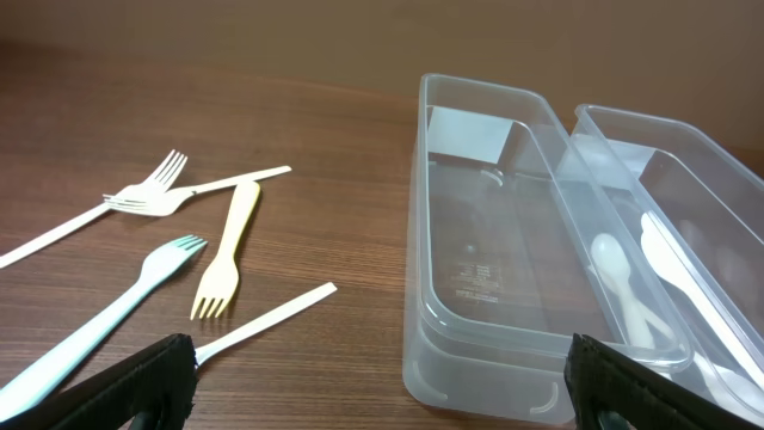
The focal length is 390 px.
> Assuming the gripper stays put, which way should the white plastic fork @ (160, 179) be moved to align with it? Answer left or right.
right
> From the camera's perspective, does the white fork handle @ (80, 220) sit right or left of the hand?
left
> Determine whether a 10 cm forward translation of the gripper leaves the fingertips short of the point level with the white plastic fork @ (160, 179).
yes
